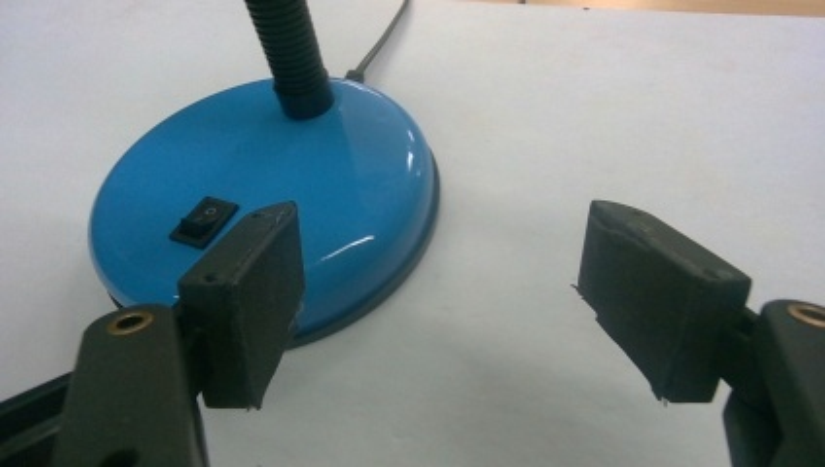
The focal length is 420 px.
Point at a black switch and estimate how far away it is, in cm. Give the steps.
Pixel: (199, 228)
Edges: (184, 242), (225, 200)
Apparent span = sqrt((225 - 184)^2 + (242 - 200)^2) = 59 px
Physical span: about 2.0 cm
Depth = focal length * physical span / apparent span = 420 * 2.0 / 59 = 14.2 cm
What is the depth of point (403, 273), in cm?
15.6
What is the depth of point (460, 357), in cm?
13.8
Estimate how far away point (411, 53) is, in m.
0.263
